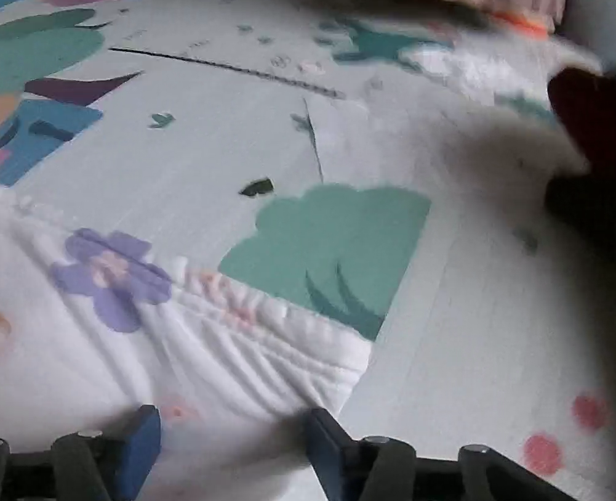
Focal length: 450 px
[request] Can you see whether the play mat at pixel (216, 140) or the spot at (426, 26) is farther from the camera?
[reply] the spot at (426, 26)
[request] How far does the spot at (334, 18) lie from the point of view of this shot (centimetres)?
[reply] 59.3 cm
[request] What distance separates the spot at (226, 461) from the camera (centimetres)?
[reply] 12.7 cm
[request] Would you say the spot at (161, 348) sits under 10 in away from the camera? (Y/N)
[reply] Y
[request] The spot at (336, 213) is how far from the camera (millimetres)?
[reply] 287 mm
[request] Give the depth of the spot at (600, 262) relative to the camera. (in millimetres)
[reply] 297 mm
